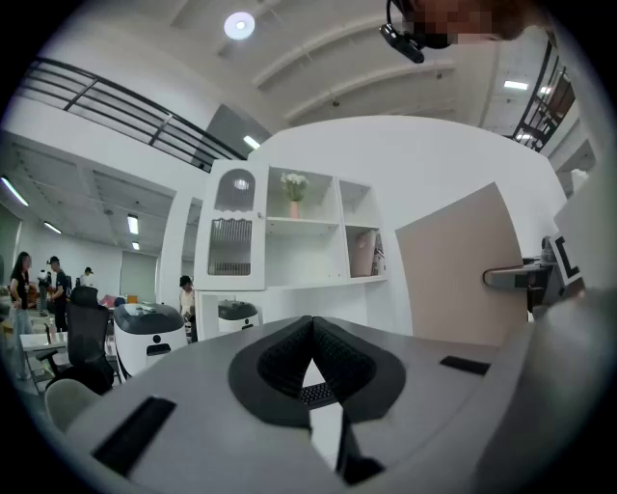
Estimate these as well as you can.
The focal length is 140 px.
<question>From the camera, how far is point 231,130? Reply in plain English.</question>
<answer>Maybe 252.4 centimeters.</answer>
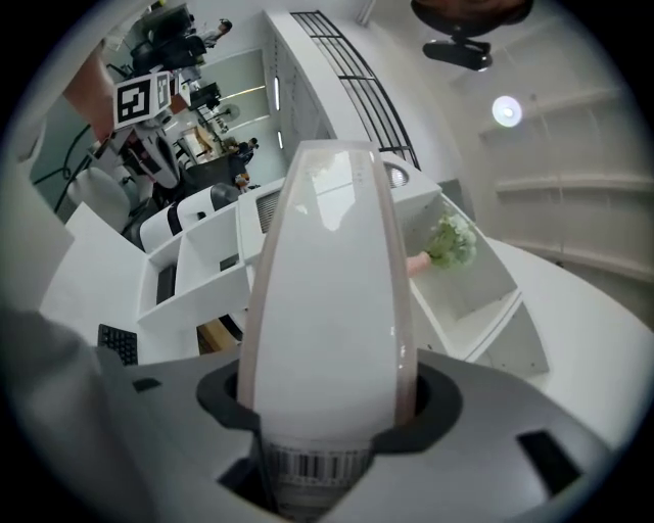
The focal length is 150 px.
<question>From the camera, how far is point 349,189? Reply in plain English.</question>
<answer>Maybe 9.6 centimeters.</answer>
